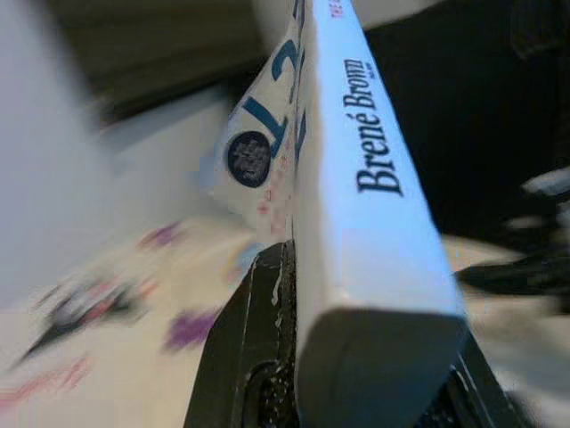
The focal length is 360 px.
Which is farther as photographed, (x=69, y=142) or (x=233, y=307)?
(x=69, y=142)

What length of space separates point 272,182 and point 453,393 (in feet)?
0.363

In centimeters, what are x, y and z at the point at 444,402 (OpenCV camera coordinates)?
(2.7, 3.1, 6.0)

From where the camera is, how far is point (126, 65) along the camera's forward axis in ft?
2.877

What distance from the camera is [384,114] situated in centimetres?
6.9

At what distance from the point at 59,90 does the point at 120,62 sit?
0.498 ft

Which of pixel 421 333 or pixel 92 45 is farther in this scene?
pixel 92 45

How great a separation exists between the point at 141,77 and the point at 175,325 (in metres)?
0.648

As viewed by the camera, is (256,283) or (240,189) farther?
(240,189)

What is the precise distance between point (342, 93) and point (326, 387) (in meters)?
0.054

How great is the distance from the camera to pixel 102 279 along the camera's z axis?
2.433 ft

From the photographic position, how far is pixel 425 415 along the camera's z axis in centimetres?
6.1

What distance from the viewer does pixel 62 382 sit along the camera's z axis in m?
0.508

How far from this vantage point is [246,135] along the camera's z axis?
0.161 meters

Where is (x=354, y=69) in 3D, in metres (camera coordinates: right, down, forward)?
(0.015, -0.032, 0.079)

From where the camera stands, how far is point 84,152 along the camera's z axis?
2.728 ft

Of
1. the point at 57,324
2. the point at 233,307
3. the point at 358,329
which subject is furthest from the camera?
the point at 57,324

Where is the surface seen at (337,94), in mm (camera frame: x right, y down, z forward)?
(10, -24, 71)

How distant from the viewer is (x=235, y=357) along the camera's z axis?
0.200 ft

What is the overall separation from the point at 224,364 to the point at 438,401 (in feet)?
0.120

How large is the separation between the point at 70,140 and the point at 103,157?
0.247ft

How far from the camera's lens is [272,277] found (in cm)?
7.3

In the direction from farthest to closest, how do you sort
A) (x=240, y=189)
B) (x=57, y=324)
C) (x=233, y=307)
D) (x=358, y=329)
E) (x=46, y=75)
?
(x=46, y=75)
(x=57, y=324)
(x=240, y=189)
(x=233, y=307)
(x=358, y=329)
